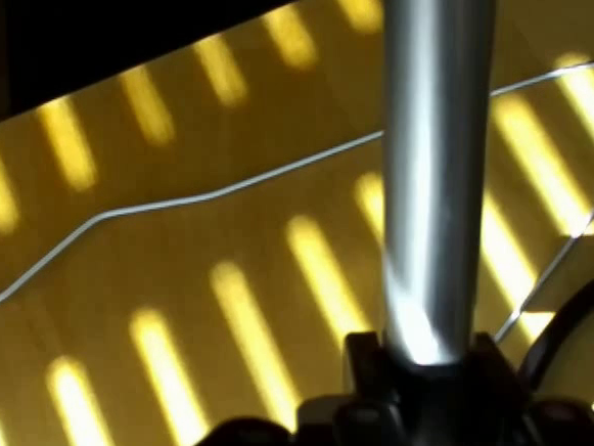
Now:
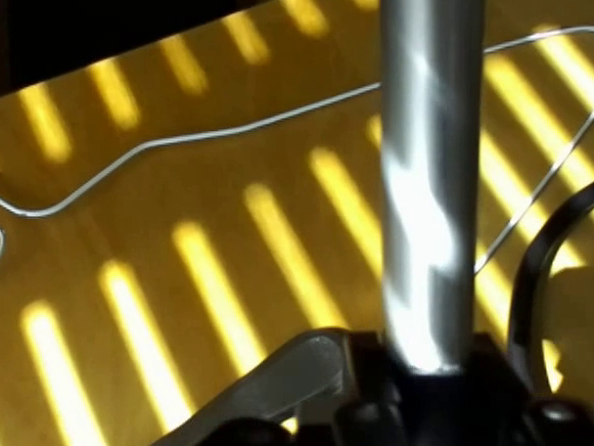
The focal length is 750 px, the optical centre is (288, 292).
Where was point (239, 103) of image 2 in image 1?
[211, 158]
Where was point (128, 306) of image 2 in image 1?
[78, 412]
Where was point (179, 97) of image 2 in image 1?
[142, 149]
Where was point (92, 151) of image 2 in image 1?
[42, 220]
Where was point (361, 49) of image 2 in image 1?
[355, 85]
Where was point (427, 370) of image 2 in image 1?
moved
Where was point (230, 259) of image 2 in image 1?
[194, 357]
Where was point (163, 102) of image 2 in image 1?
[123, 156]
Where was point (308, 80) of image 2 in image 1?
[291, 128]
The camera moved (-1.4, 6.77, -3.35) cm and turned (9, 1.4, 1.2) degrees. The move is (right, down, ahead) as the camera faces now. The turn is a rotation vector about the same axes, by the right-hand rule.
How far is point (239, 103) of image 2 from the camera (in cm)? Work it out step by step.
Match in image 1: (211, 158)
Lens distortion: small
With the camera's turn undone = (211, 158) rotated by (-9, -1.4, -1.2) degrees = (192, 279)
Disparity in y = 279 − 103 = 176 px
Pixels from centre = 279 − 292 = -13 px
Depth = (focal length × move down − pixels from centre × move ahead) / disparity = (750 × 6.77 − (-13) × (-3.35)) / 176 = (5077.5 − 43.55) / 176 = 5033.95 / 176 = 28.6 cm
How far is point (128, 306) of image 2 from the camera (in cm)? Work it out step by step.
Match in image 1: (78, 412)
Lens distortion: small
With the camera's turn undone = (78, 412) rotated by (-9, -1.4, -1.2) degrees = (53, 543)
Disparity in y = 543 − 306 = 237 px
Pixels from centre = 543 − 292 = 251 px
Depth = (focal length × move down − pixels from centre × move ahead) / disparity = (750 × 6.77 − 251 × (-3.35)) / 237 = (5077.5 − (-840.85)) / 237 = 5918.35 / 237 = 25.0 cm
